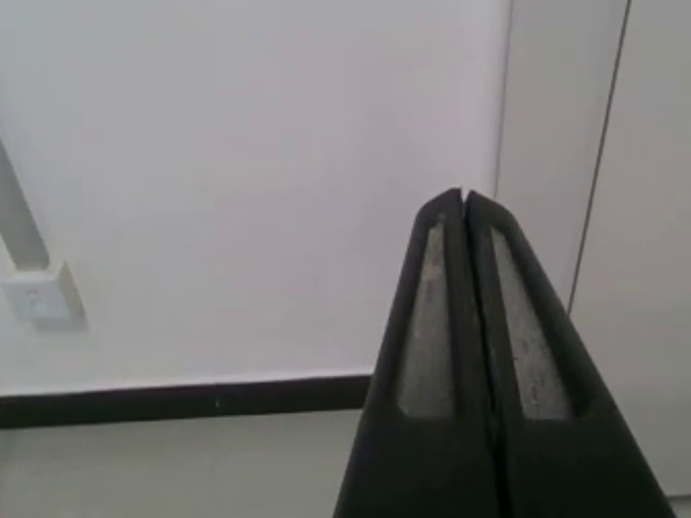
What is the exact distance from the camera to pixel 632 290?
0.534m

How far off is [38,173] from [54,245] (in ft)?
0.314

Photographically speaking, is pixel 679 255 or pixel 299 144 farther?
pixel 299 144

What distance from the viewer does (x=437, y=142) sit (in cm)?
74.6

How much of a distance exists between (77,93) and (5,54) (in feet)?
0.237

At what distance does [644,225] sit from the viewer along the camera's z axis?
491mm

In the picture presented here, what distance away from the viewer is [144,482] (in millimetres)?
933

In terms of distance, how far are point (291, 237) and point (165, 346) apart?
0.245m

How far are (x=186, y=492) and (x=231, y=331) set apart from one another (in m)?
0.222

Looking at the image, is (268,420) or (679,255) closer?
(679,255)

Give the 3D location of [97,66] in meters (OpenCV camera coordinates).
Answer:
(-0.247, -0.195, 0.699)

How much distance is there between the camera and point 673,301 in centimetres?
54.5

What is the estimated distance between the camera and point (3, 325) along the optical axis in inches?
35.33

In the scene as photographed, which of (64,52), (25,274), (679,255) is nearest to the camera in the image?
(679,255)

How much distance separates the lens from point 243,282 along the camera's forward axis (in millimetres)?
861

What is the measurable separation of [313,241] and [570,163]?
38.6 cm

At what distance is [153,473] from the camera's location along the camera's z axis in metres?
0.939

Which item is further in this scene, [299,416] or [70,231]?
[299,416]

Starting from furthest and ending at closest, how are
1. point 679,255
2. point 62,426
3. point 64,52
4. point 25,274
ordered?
point 62,426 → point 25,274 → point 64,52 → point 679,255

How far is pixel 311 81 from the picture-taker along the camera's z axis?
706mm

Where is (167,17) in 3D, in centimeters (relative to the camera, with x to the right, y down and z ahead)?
(-17.1, -23.7, 67.0)

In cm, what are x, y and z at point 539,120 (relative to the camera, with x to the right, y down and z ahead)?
(17.3, -12.3, 57.9)

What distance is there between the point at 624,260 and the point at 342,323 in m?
0.458
